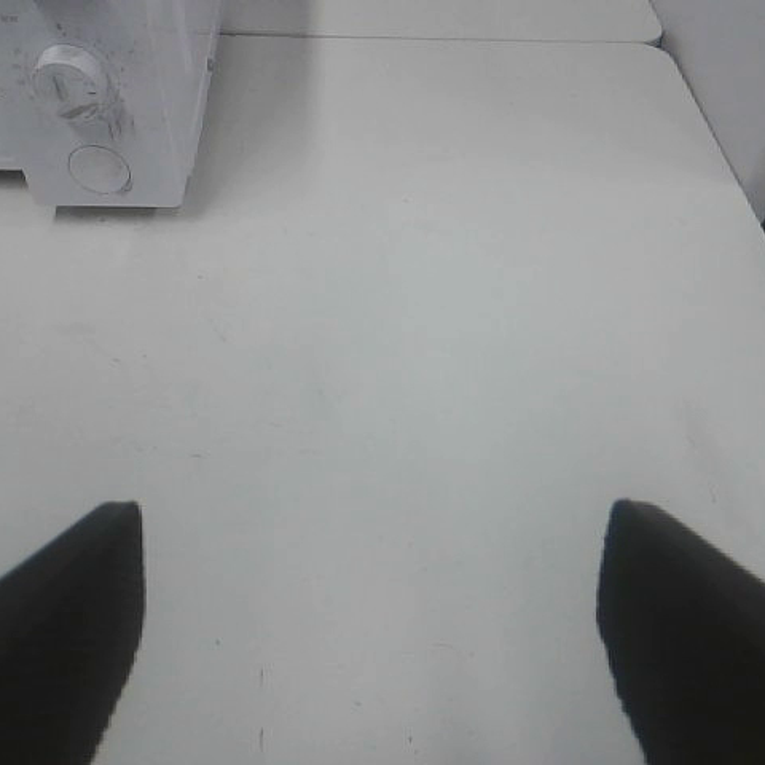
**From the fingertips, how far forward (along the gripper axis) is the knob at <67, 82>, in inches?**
13.7

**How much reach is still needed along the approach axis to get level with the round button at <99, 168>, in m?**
0.395

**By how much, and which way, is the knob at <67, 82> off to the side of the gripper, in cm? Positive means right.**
-15.5

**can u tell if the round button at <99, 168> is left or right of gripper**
left

